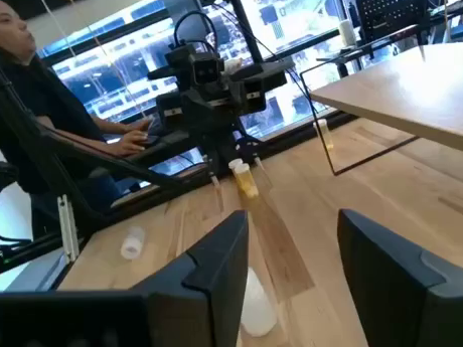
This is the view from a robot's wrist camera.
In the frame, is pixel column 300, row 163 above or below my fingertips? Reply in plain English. In the frame, pixel column 300, row 163 is above the fingertips.
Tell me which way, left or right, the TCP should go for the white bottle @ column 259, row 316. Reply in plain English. Left, that's it.
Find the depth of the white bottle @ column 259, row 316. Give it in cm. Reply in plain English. Roughly 33.2 cm.
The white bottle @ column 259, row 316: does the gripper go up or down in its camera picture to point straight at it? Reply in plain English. Down, as the camera sees it.
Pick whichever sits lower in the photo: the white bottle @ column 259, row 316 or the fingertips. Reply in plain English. The white bottle @ column 259, row 316 is lower in the photo.
